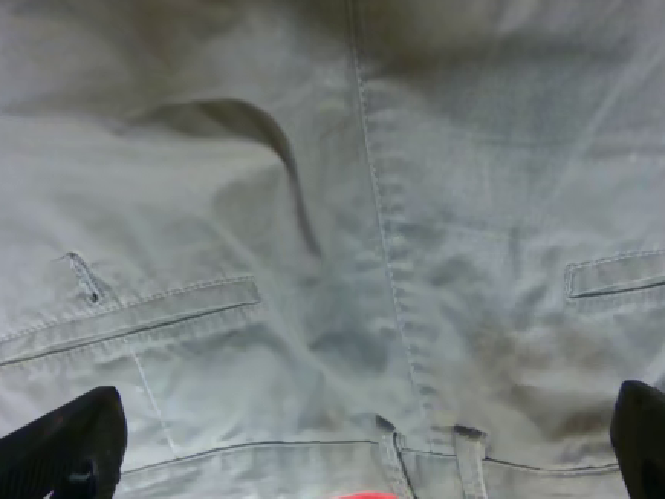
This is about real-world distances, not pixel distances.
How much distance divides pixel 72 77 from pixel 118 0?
3.6 cm

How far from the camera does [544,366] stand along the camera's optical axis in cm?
22.2

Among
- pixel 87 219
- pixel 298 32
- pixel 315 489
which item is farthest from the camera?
pixel 315 489

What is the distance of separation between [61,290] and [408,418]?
6.69 inches

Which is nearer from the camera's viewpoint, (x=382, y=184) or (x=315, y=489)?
(x=382, y=184)

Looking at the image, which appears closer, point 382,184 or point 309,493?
point 382,184

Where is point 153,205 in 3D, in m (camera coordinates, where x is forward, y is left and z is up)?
(0.221, 0.077, 0.019)

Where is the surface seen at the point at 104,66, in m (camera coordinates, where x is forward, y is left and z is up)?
(0.205, 0.092, 0.074)

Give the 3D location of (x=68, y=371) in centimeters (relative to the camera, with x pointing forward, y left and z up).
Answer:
(24.3, 12.5, -5.8)

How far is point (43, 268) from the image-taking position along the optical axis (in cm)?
22.9

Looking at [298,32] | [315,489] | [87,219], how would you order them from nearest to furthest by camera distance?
1. [298,32]
2. [87,219]
3. [315,489]

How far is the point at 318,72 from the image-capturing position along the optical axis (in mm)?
203

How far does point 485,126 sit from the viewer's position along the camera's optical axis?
0.205 meters

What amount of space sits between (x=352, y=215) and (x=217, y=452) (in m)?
0.139

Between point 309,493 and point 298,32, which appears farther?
point 309,493

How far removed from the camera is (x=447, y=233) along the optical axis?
0.707 ft

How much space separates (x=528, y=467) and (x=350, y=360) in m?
0.104

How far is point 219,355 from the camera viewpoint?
0.239 m

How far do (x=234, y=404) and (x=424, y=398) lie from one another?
0.092 m

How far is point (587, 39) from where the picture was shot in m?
0.193

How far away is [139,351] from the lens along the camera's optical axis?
240mm

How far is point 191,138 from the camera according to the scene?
0.697 feet

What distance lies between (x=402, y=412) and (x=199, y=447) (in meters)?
0.104
